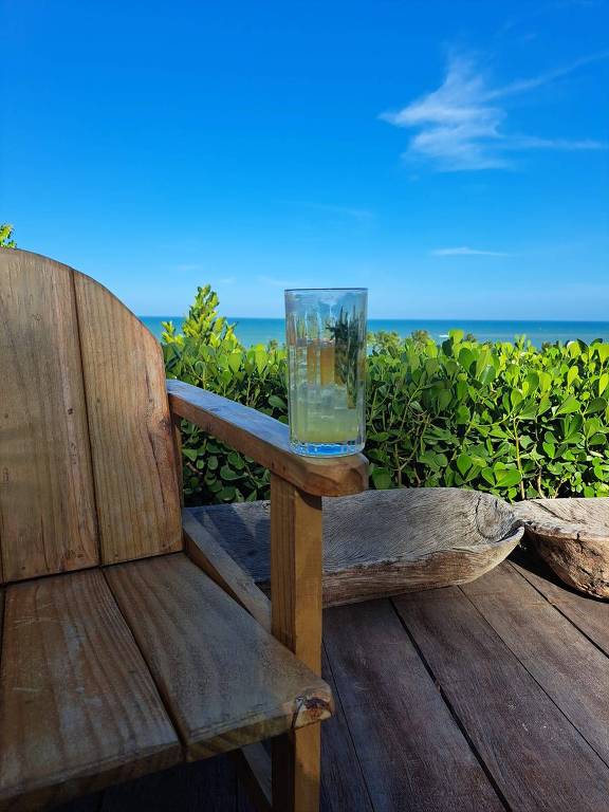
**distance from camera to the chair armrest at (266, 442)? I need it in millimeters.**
Approx. 794 millimeters.

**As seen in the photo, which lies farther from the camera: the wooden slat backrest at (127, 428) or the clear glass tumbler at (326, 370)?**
The wooden slat backrest.

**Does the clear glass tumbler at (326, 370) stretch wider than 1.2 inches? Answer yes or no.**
Yes.

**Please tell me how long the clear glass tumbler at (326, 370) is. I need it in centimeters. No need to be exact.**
Approx. 16 centimeters.

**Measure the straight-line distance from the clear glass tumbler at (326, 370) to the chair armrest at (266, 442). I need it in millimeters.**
Approx. 100 millimeters.

